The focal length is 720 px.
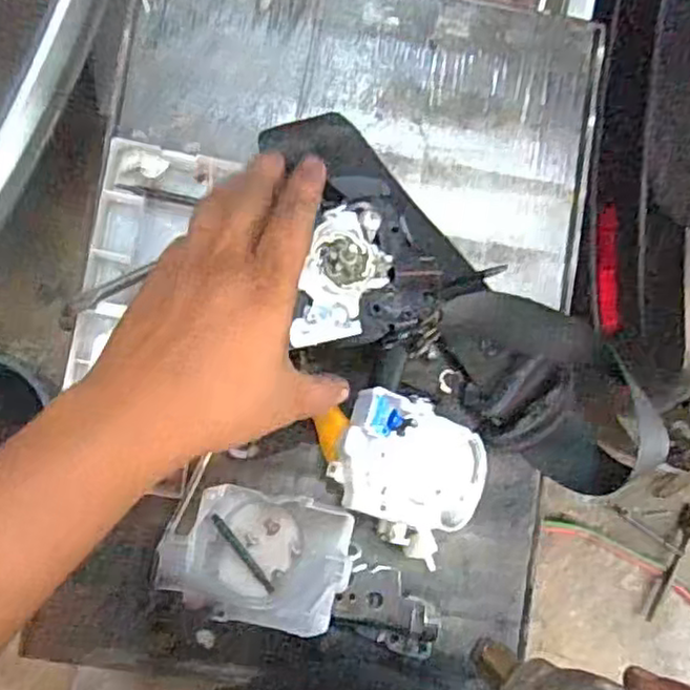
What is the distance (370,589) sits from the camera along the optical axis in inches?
18.04

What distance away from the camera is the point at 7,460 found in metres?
0.306

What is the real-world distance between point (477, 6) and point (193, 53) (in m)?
0.203

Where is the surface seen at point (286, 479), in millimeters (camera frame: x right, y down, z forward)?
(-40, 91, 476)

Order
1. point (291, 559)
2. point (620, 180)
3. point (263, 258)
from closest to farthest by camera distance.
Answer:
point (263, 258), point (291, 559), point (620, 180)

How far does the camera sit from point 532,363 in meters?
0.481

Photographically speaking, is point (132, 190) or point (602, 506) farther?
point (602, 506)

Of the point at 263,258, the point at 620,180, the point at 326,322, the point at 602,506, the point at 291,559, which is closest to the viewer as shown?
the point at 263,258

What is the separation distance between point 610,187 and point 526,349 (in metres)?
0.616

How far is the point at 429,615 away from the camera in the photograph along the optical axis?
461 millimetres

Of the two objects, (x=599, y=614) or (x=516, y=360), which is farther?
(x=599, y=614)

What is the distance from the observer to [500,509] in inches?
19.24

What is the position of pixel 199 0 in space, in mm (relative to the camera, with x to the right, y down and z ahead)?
(-101, -236, 497)

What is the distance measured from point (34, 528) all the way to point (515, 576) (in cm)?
32.1

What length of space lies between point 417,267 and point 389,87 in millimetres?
160

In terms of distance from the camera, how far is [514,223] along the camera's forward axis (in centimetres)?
51.3

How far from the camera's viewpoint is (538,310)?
48.3 cm

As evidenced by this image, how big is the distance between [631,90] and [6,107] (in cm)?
82.3

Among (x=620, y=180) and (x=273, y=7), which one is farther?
(x=620, y=180)

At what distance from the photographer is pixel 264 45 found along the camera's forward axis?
0.502 metres

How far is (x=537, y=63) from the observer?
0.521m

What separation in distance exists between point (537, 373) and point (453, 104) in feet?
0.646

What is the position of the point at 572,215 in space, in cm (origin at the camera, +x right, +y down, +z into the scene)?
(15.8, -8.9, 51.5)
